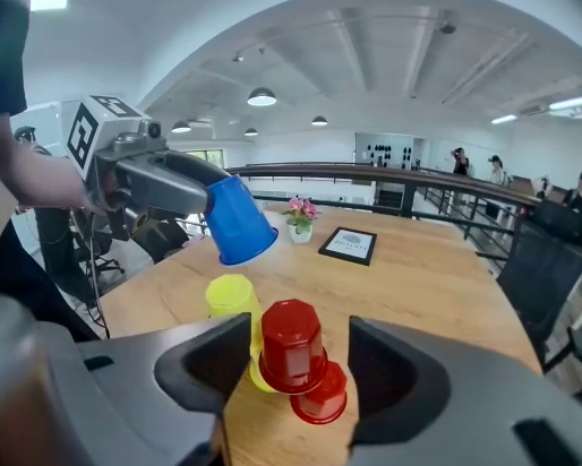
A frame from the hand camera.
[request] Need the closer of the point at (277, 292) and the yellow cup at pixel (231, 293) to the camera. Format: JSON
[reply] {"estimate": "yellow cup at pixel (231, 293)"}
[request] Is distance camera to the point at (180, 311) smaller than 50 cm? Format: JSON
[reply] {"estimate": true}
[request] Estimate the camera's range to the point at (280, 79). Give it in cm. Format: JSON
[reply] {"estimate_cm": 367.1}
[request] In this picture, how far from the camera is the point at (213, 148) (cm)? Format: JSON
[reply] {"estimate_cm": 540.6}
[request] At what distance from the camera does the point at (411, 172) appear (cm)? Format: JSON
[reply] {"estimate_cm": 77.0}
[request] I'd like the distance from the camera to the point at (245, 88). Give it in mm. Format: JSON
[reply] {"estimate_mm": 3873}
